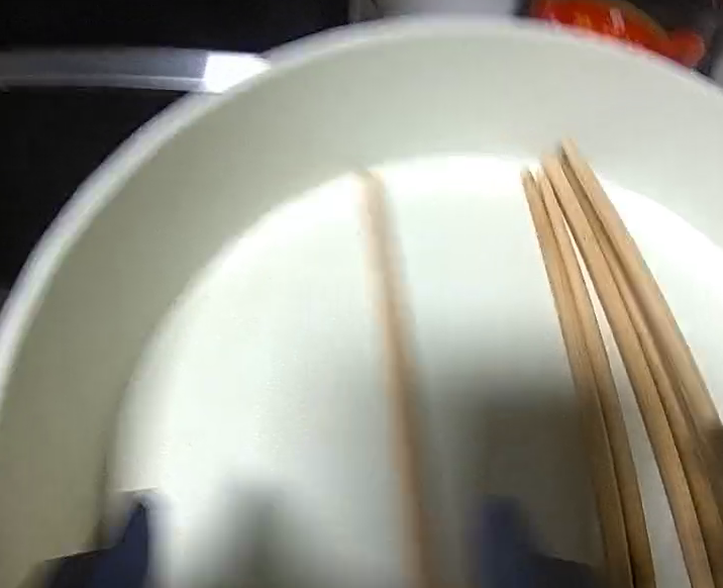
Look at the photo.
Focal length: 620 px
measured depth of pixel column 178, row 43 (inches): 10.9
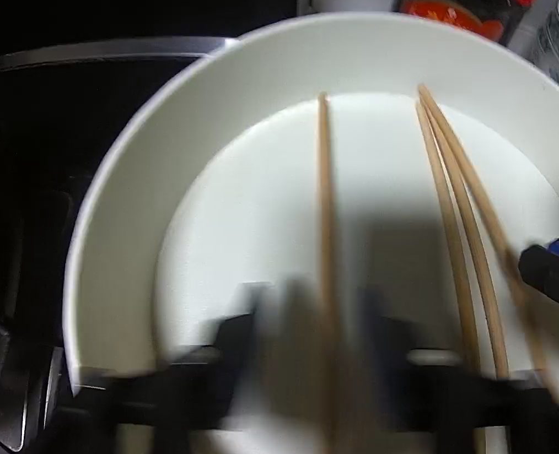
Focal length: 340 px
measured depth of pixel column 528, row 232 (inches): 6.5
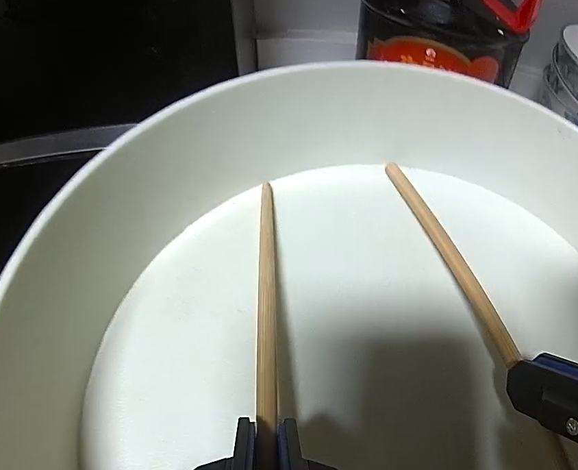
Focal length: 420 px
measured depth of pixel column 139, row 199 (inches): 6.3
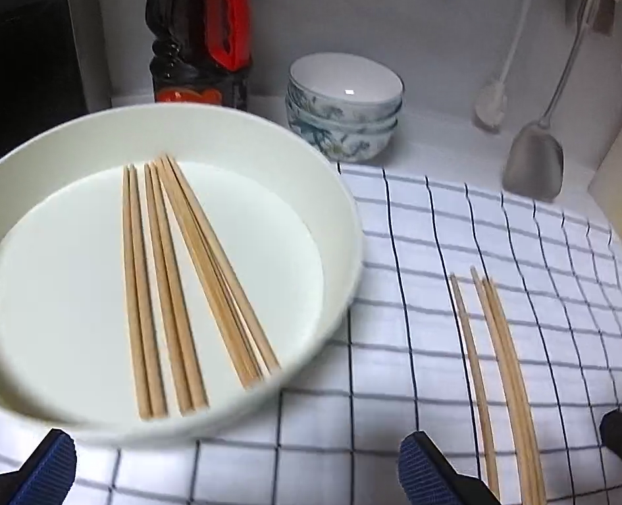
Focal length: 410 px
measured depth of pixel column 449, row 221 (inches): 15.3
